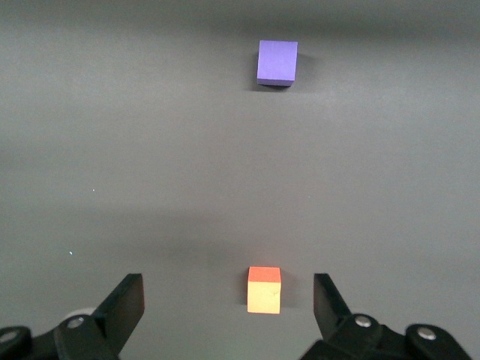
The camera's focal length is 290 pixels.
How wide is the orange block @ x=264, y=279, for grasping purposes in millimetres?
59mm

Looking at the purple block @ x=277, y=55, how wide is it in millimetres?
60mm

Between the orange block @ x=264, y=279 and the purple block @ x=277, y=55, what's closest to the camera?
the purple block

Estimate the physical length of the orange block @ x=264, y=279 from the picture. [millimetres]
84mm

